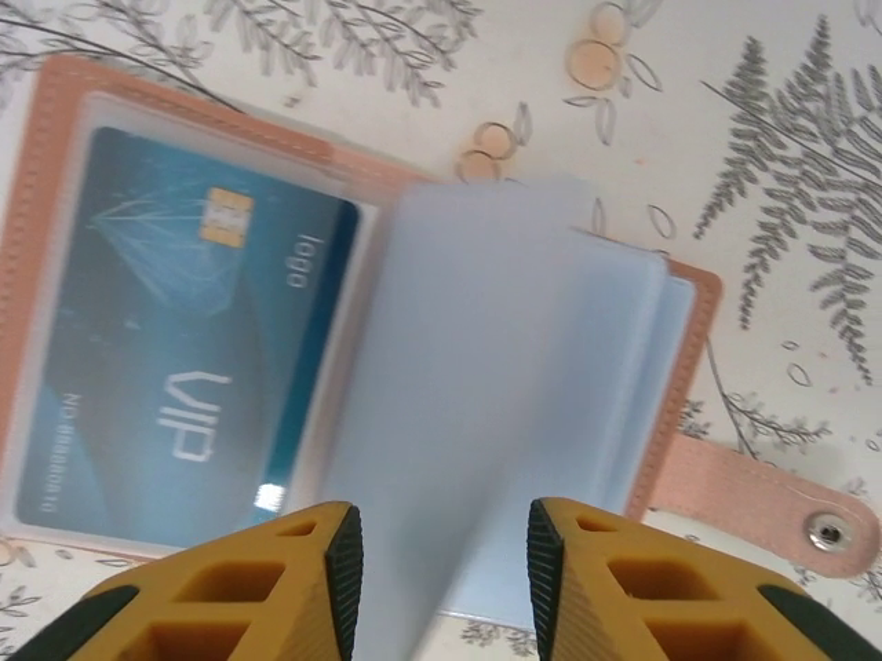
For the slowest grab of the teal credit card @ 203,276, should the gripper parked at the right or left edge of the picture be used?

right

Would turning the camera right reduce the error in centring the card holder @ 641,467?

yes

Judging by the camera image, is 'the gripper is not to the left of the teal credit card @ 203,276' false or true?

true

